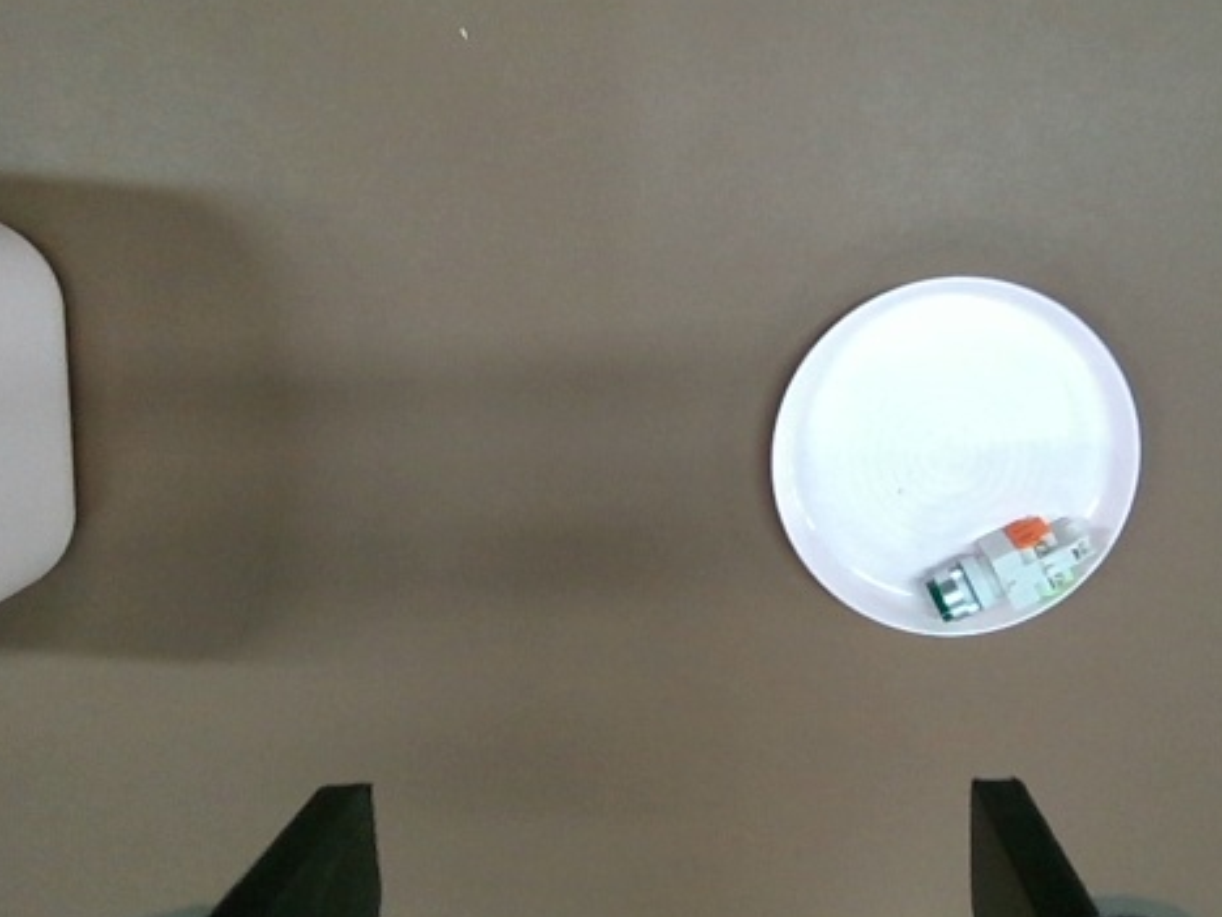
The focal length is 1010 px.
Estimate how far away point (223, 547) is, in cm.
54.6
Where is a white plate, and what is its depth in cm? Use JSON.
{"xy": [956, 408], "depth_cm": 51.8}
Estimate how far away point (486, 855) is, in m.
0.574
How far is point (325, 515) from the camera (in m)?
0.540
